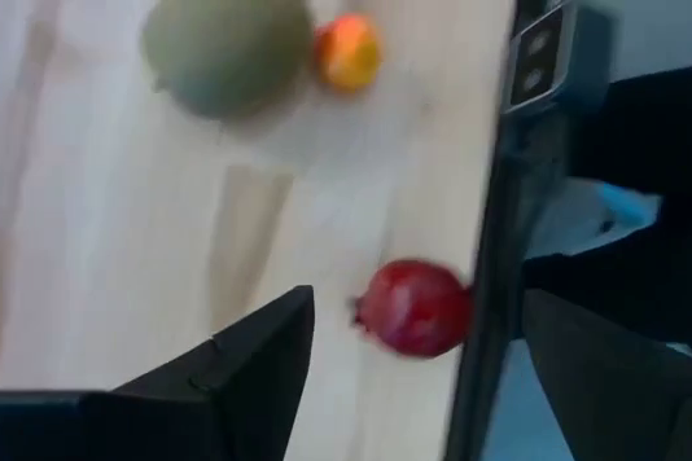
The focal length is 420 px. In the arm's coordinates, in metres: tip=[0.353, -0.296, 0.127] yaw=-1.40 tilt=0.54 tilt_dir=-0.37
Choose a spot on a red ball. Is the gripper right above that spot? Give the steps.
Red ball: at (414, 308)
Where the gripper would land: (337, 296)
Error right in the picture ≈ 0.025 m
Error up in the picture ≈ -0.004 m
Picture right, in the arm's axes = (cos(yaw), sin(yaw)) = (cos(-1.40), sin(-1.40)) = (0.170, -0.985)
Picture up, in the arm's axes = (-sin(yaw), cos(yaw)) = (0.985, 0.170)
Move = error right × picture right + error up × picture up = 0.025 × (0.170, -0.985) + (-0.004) × (0.985, 0.170) = (0.000, -0.025) m
Target = tip + move = (0.353, -0.296) + (0.000, -0.025) = (0.353, -0.321) m
Length of the move = √(0.000² + (-0.025)²) = 0.025 m
Lined up (within 0.02 m)? 0.025 ≥ 0.02, so no
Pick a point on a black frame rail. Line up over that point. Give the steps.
Black frame rail: at (495, 259)
Where the gripper would land: (337, 296)
Error right in the picture ≈ 0.087 m
Error up in the picture ≈ 0.018 m
Picture right, in the arm's axes = (cos(yaw), sin(yaw)) = (cos(-1.40), sin(-1.40)) = (0.170, -0.985)
Picture up, in the arm's axes = (-sin(yaw), cos(yaw)) = (0.985, 0.170)
Move = error right × picture right + error up × picture up = 0.087 × (0.170, -0.985) + 0.018 × (0.985, 0.170) = (0.033, -0.083) m
Target = tip + move = (0.353, -0.296) + (0.033, -0.083) = (0.386, -0.379) m
Length of the move = √(0.033² + (-0.083)²) = 0.089 m
Already lined up (within 0.02 m)? 0.089 ≥ 0.02, so no
